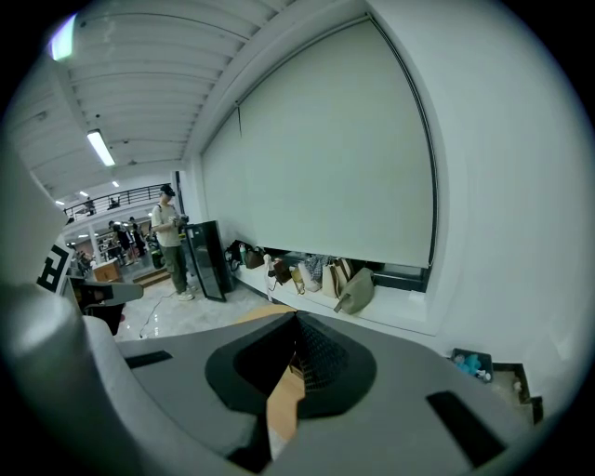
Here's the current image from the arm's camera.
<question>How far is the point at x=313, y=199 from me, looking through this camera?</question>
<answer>1.057 meters</answer>
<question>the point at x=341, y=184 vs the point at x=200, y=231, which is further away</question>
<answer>the point at x=200, y=231</answer>
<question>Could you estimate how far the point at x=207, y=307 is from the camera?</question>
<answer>1.516 meters</answer>
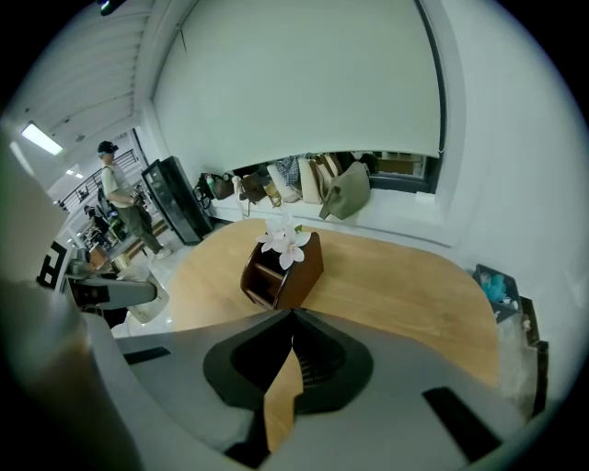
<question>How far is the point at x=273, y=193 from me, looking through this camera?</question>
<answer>0.928 meters</answer>
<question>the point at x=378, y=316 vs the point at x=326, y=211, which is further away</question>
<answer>the point at x=326, y=211</answer>
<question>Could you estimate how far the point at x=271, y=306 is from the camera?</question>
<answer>0.227 meters</answer>
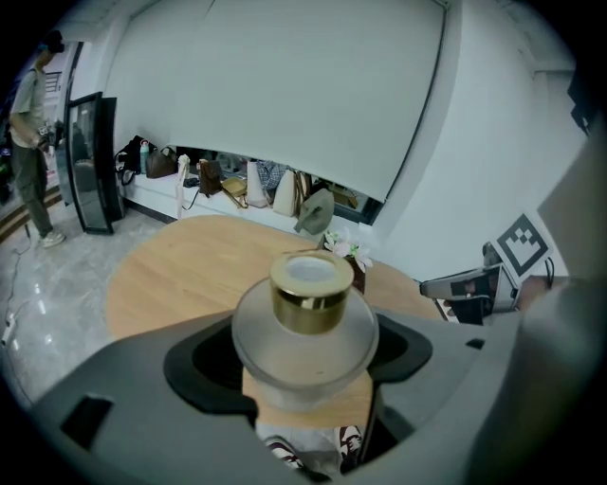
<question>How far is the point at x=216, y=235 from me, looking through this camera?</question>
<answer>0.397 meters</answer>
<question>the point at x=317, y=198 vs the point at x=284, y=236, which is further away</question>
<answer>the point at x=317, y=198</answer>
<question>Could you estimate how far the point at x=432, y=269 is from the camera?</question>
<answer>0.889 meters</answer>
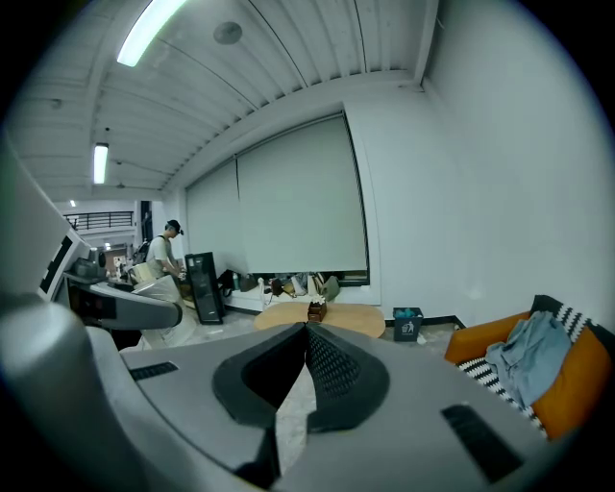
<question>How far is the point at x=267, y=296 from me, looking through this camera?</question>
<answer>1.831 meters</answer>
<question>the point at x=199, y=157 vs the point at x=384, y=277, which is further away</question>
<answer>the point at x=199, y=157</answer>
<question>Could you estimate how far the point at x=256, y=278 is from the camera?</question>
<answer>2.161 meters</answer>
